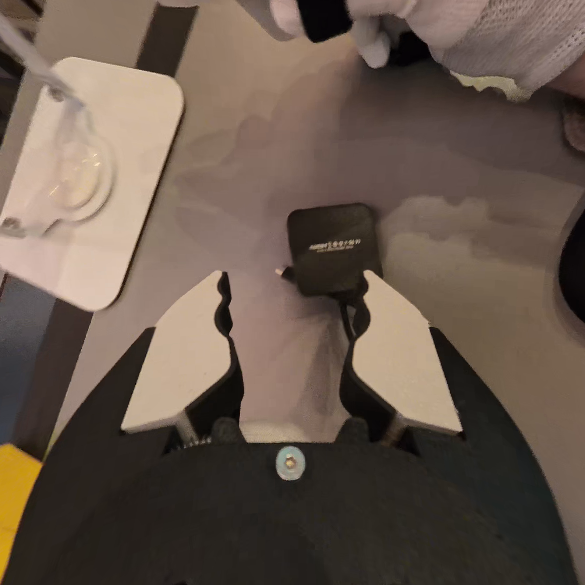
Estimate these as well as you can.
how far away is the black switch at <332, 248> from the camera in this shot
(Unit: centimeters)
Roughly 16.8 cm
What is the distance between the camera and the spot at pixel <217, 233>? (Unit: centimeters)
Roughly 21.0 cm
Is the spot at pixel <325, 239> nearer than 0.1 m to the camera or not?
No
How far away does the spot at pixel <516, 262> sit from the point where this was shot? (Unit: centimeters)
Roughly 16.5 cm
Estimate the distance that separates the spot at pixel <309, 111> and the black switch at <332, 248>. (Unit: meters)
Roughly 0.121 m
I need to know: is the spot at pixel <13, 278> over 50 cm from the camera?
No
